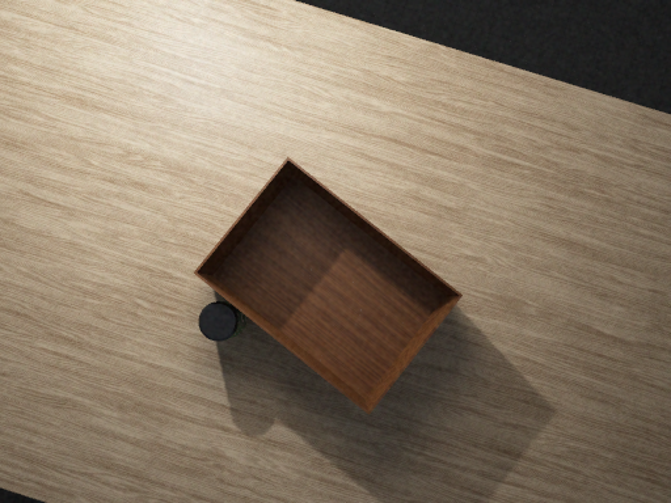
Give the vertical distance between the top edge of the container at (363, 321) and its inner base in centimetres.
About 14 centimeters.
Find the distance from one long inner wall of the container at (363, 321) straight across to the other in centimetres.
About 24 centimeters.
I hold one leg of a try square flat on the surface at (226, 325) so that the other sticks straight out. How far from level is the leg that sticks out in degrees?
About 89 degrees.
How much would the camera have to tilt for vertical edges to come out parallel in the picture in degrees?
About 86 degrees.
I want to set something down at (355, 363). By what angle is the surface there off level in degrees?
About 0 degrees.
